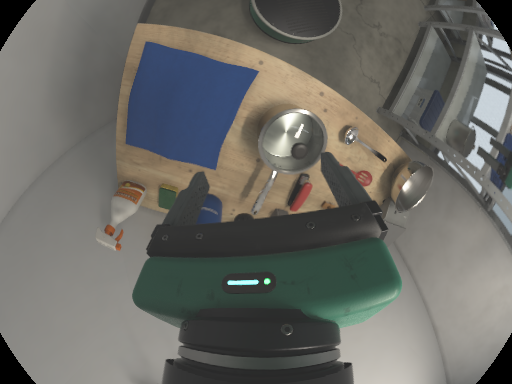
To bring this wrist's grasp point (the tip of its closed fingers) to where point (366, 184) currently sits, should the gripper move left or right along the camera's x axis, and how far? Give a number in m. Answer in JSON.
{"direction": "right", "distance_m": 0.450}

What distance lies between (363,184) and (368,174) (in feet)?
0.153

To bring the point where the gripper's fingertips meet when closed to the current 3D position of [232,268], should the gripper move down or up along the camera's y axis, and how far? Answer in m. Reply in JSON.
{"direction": "down", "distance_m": 0.049}

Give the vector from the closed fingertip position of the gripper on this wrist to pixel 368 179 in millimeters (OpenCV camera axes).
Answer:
(456, -31, 457)

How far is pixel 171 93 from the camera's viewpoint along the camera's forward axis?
1.256ft

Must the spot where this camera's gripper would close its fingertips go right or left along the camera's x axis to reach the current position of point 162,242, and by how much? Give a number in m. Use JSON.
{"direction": "left", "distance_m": 0.053}

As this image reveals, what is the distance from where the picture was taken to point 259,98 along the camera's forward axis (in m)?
0.425

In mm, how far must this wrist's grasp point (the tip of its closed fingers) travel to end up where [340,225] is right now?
107

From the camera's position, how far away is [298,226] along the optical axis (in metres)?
0.072

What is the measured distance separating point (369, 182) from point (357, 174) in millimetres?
90

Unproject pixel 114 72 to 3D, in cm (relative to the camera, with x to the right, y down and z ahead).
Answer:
(-98.0, -82.7, 73.2)

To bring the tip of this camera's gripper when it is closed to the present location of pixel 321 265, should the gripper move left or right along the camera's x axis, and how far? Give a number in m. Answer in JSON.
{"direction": "right", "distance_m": 0.017}

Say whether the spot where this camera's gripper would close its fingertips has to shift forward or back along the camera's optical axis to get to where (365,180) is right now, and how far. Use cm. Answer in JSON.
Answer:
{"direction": "forward", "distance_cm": 46.1}

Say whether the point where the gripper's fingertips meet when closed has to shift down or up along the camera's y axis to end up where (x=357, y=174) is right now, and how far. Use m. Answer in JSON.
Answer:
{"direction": "up", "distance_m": 0.046}

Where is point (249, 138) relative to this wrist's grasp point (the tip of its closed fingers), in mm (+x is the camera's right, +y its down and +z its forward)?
(-25, -135, 333)

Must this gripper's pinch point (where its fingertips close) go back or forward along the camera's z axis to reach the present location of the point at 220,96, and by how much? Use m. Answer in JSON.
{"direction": "forward", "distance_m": 0.245}

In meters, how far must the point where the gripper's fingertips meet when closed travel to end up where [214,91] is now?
0.355

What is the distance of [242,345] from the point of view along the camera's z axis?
0.032 metres

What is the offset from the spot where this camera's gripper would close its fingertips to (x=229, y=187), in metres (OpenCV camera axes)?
(-0.097, 0.005, 0.438)
